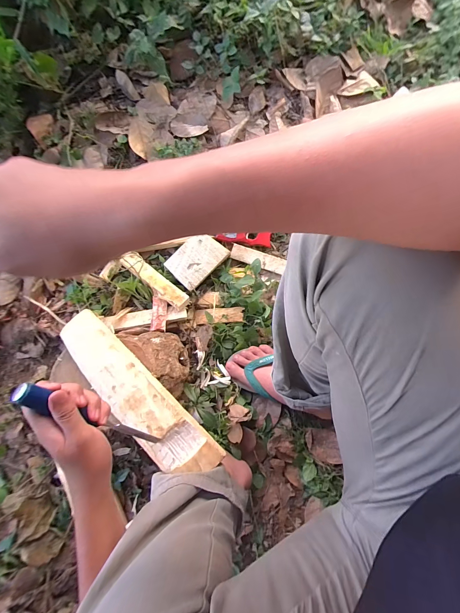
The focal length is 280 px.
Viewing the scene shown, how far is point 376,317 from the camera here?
8.68 inches

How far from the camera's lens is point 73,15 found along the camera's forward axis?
0.71m

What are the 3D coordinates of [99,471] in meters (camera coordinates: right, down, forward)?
(-0.152, 0.192, 0.324)

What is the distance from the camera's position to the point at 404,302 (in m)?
0.21

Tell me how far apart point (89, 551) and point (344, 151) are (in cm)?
43.1

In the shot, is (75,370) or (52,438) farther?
(75,370)

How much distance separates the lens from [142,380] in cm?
46.5

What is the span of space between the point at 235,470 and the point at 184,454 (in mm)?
127

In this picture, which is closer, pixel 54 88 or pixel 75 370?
pixel 75 370

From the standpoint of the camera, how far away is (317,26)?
764 millimetres

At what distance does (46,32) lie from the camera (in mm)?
753

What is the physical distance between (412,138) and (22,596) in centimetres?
82.7

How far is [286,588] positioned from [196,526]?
0.362ft

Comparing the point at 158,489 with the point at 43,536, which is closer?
the point at 158,489

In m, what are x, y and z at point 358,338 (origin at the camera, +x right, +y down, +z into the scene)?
(0.110, 0.027, 0.239)

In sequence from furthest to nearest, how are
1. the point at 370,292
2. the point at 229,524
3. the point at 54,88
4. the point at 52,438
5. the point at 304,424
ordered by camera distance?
the point at 54,88 > the point at 304,424 > the point at 229,524 > the point at 52,438 > the point at 370,292

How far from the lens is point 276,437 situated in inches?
22.54

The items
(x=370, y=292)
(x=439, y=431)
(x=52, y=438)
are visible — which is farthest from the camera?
(x=52, y=438)

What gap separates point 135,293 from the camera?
658 millimetres

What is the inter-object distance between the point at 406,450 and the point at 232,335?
1.322 ft

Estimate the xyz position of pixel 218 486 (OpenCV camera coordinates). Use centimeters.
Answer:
(-1.7, 26.8, 41.5)

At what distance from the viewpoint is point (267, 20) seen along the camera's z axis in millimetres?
666

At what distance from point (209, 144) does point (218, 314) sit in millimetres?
479
